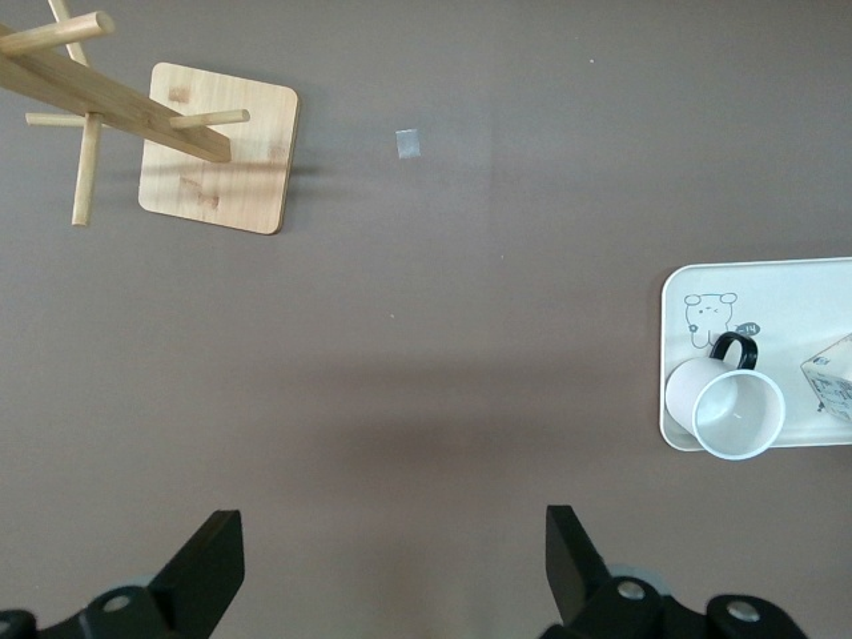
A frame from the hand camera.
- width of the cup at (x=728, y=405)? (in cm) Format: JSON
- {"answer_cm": 9.2}
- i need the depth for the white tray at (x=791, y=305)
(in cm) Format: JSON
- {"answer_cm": 58.8}
